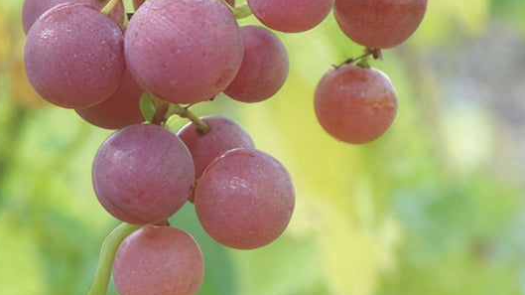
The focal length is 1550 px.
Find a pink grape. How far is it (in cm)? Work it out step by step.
Pixel: (184, 46)
Endpoints: (129, 22), (237, 70)
Span in pixels = √((237 - 129)² + (70 - 22)²) = 118 px
Real span ≈ 1.7 cm
Depth = focal length · real span / span in pixels = 1550 · 1.7 / 118 = 22.3 cm
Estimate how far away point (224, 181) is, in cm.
24.1
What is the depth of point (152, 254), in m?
0.24
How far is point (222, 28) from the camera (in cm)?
22.9
